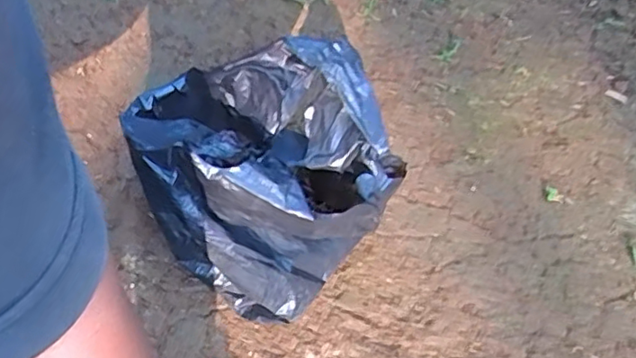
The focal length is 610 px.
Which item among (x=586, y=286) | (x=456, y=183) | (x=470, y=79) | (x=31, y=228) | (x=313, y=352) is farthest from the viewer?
(x=470, y=79)

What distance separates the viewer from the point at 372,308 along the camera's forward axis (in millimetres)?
513

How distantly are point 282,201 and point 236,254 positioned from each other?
68mm

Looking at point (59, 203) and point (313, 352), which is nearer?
point (59, 203)

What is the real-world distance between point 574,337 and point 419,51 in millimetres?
347

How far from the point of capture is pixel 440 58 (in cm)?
71.0

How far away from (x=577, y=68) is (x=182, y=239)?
0.502 meters

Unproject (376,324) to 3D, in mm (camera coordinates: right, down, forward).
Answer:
(46, 121, 506)

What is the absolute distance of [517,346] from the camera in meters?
0.505

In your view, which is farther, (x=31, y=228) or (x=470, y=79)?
(x=470, y=79)

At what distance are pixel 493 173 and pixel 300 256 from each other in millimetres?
233

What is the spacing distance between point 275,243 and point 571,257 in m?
0.269

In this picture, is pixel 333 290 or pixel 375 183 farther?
pixel 333 290

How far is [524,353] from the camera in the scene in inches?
19.79

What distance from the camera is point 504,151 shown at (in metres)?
0.634

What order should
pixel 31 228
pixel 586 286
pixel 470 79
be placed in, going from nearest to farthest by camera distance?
pixel 31 228, pixel 586 286, pixel 470 79

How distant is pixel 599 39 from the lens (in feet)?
2.485

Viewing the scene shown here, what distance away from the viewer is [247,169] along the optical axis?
38.2 cm

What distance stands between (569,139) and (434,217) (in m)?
0.180

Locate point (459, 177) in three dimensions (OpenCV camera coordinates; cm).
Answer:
(13.1, 0.1, 60.7)

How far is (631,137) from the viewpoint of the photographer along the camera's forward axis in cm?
66.9

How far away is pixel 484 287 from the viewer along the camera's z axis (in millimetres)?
537

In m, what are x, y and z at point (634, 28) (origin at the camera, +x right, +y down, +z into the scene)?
(0.356, -0.169, 0.774)
